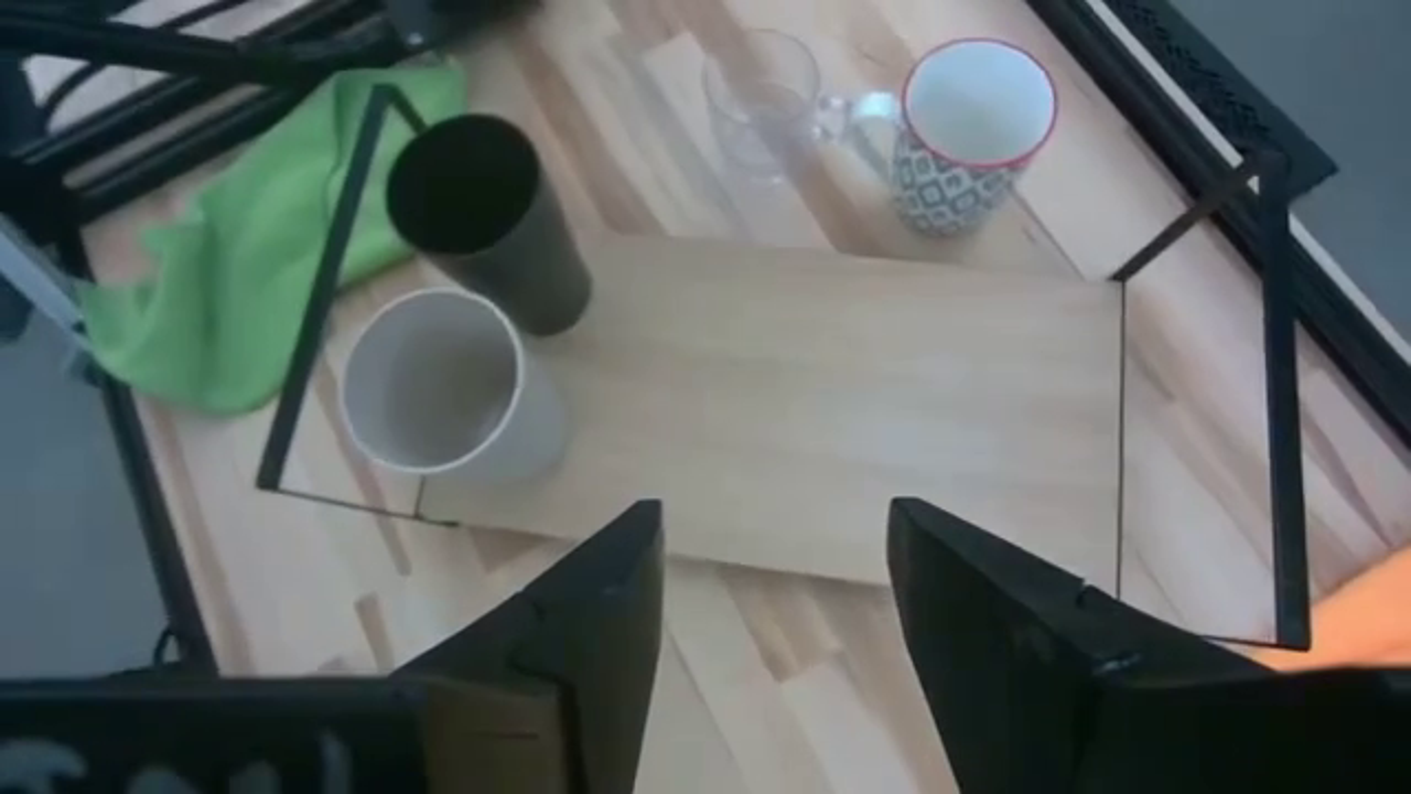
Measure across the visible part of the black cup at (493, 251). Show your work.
Actual size ≈ 12.5 cm
Edges: (434, 124), (531, 332)
Size in pixels = √((531 - 434)² + (332 - 124)²) = 230 px
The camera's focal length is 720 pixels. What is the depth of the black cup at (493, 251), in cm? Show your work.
Distance = focal length · actual size / size in pixels = 720 · 12.5 / 230 = 39.1 cm
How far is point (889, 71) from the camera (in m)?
0.528
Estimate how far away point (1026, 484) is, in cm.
40.4
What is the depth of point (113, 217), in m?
0.562
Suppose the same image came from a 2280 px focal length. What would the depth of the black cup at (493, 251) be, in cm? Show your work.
Distance = focal length · actual size / size in pixels = 2280 · 12.5 / 230 = 123.9 cm
